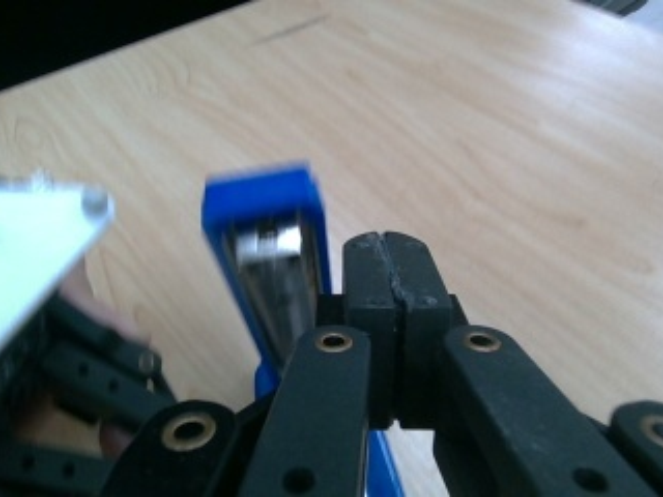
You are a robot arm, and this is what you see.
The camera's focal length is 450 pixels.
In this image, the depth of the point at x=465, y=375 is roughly 2.5 inches.
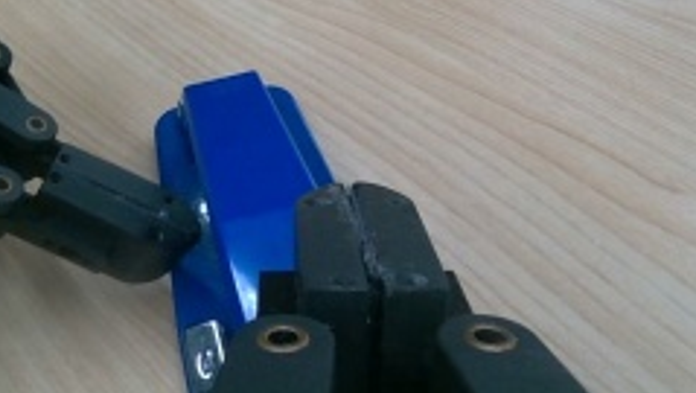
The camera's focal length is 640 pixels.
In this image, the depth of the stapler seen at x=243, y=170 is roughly 6.5 inches.
